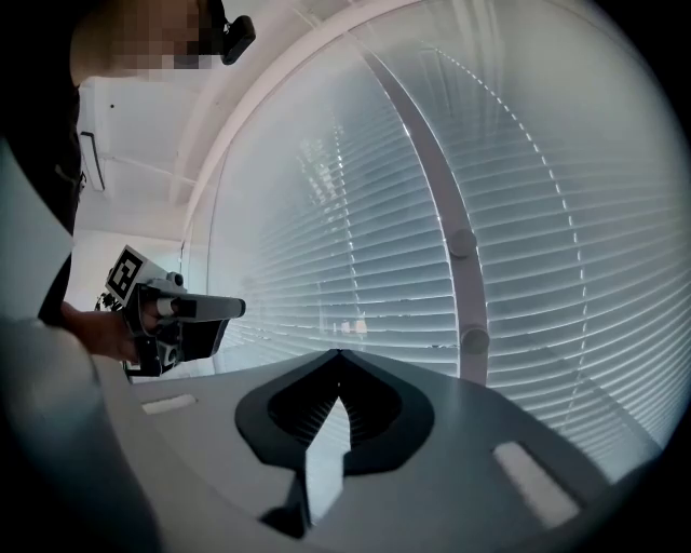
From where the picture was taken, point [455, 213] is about 205 millimetres away.
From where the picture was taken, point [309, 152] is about 405 millimetres away.
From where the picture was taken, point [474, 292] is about 186 millimetres away.
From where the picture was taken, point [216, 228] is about 774 millimetres away.
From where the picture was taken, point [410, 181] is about 247 millimetres away.
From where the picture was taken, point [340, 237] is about 321 millimetres away.
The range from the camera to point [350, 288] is 300 millimetres.
